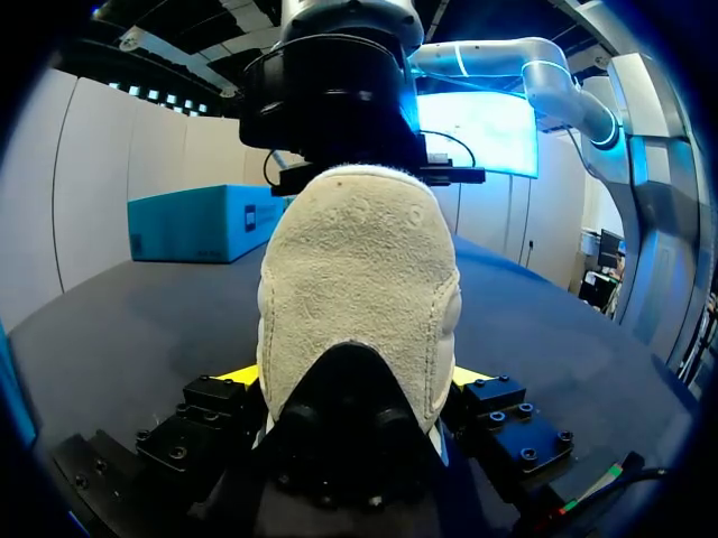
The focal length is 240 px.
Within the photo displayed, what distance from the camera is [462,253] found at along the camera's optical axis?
22.22 inches

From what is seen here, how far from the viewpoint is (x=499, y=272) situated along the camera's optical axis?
414 mm

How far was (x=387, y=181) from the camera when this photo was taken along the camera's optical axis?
62mm

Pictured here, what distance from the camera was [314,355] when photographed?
0.062 m

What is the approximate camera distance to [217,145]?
1.998 m

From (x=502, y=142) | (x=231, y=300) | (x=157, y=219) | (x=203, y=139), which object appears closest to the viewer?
(x=231, y=300)

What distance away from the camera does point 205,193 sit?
334 millimetres

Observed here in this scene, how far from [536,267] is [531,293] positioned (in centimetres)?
233.9

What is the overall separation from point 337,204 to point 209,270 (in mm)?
370

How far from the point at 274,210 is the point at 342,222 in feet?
2.011

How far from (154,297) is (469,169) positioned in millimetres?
360

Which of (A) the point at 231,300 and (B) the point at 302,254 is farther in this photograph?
(A) the point at 231,300

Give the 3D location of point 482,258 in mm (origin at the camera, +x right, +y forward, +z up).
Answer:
(311, 526, 40)

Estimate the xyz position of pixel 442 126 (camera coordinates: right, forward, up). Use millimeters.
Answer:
(660, 1477, 1141)

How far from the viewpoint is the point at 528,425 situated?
1.92 inches

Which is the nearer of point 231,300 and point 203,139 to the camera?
point 231,300

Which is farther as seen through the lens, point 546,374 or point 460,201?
point 460,201

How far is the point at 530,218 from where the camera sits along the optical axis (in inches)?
74.59

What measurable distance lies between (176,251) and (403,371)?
1.591 feet

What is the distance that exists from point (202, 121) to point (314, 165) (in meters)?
2.780

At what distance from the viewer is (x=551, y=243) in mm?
1867

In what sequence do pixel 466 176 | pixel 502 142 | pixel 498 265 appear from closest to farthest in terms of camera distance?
pixel 466 176 < pixel 498 265 < pixel 502 142

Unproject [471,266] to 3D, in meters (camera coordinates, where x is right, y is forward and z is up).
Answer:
(0.236, 0.447, 0.017)
